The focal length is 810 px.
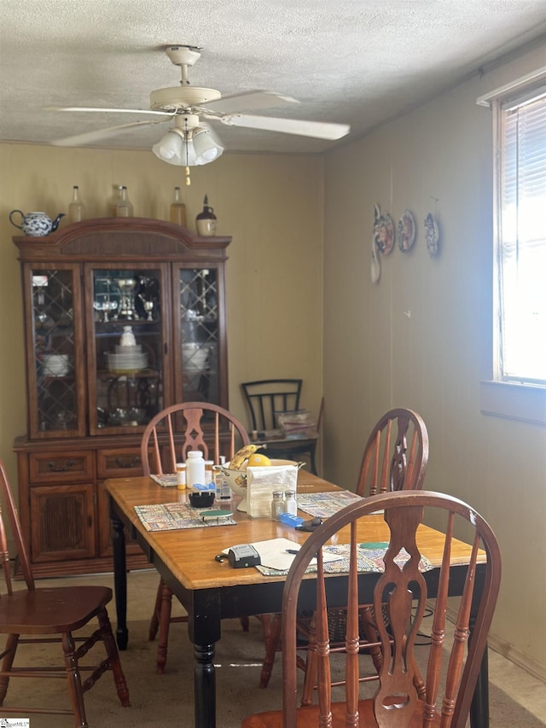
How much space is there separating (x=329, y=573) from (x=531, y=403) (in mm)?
1478

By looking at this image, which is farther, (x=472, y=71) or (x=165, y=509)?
(x=472, y=71)

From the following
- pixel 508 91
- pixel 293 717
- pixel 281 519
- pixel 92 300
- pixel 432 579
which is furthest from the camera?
pixel 92 300

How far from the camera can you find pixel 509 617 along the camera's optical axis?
11.0 ft

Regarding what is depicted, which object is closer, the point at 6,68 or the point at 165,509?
the point at 165,509

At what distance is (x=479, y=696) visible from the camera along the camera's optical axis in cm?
211

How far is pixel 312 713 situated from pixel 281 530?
67 cm

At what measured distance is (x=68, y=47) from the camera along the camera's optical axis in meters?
3.11

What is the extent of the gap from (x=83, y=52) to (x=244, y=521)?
6.33 feet

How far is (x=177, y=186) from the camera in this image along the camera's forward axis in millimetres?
5121

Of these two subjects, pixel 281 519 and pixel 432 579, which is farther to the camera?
pixel 281 519

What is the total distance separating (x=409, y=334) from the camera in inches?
166

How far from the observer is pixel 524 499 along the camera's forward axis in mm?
3246

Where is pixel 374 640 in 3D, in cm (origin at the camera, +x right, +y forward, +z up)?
(34, 274, -94)

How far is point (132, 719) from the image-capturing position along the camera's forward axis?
2.86 m

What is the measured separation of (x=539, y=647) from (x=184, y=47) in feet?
8.86

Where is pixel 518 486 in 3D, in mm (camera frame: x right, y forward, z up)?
(995, 3283, -495)

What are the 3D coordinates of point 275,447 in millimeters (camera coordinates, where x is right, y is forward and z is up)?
(18, 4984, -515)

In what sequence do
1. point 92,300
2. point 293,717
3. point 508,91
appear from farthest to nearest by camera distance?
1. point 92,300
2. point 508,91
3. point 293,717

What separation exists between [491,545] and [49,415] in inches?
134

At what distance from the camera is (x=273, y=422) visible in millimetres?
5387

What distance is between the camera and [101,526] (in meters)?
4.55

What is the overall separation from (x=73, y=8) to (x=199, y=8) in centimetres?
42
